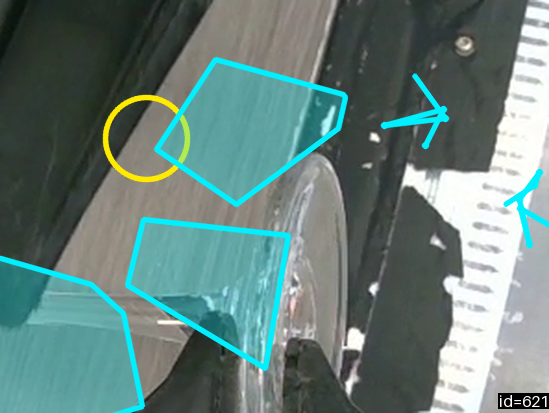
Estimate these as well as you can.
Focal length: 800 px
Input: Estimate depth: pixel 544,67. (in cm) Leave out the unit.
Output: 45.1
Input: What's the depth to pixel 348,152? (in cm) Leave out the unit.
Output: 46.1
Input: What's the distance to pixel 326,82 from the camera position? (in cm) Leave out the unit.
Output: 47.2
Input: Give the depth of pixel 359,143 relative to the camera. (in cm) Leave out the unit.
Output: 46.1
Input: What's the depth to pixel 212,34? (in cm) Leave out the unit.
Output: 49.0
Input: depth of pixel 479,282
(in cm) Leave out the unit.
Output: 43.1
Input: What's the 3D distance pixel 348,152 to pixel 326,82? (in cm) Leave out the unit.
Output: 4.5
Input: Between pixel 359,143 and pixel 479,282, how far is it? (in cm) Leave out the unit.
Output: 10.4
